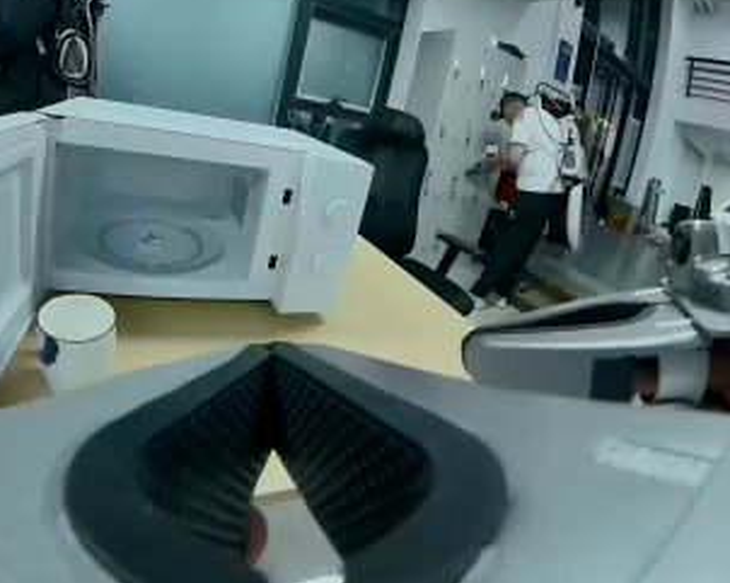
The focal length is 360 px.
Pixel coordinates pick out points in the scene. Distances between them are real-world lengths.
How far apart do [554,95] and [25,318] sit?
167.93 inches

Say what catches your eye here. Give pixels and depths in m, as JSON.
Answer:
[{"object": "cup", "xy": [76, 337], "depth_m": 0.261}]

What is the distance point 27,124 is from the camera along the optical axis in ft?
0.728

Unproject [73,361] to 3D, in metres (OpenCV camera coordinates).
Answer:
(-0.244, 0.079, 0.263)

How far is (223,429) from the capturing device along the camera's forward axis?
90mm

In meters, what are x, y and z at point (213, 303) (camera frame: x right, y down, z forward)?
(-0.219, 0.026, 0.521)

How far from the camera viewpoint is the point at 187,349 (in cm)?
42.6

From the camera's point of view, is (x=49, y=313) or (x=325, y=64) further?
(x=325, y=64)

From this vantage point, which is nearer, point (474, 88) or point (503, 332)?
point (503, 332)

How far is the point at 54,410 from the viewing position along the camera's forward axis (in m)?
0.066

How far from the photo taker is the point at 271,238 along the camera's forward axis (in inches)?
20.04

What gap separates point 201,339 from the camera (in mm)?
451

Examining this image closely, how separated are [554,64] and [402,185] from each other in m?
3.205

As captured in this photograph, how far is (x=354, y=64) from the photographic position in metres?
2.593

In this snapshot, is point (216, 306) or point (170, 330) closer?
point (170, 330)

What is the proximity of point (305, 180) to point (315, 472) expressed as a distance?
0.415 m

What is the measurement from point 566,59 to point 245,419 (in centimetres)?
477.5

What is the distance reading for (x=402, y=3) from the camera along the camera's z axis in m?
2.503
